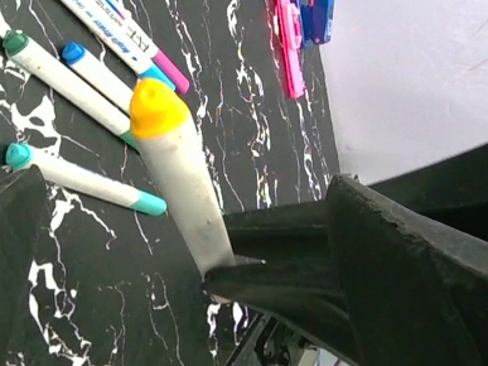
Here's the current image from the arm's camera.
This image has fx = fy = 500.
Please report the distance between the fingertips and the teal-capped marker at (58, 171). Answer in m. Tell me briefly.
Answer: Approximately 0.122 m.
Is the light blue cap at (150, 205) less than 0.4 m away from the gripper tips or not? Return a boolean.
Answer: true
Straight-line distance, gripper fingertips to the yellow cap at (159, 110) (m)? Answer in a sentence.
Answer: The gap is 0.052 m.
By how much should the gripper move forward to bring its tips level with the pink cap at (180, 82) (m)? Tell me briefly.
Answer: About 0.167 m.
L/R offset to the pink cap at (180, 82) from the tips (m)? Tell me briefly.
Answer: 0.004 m left or so.
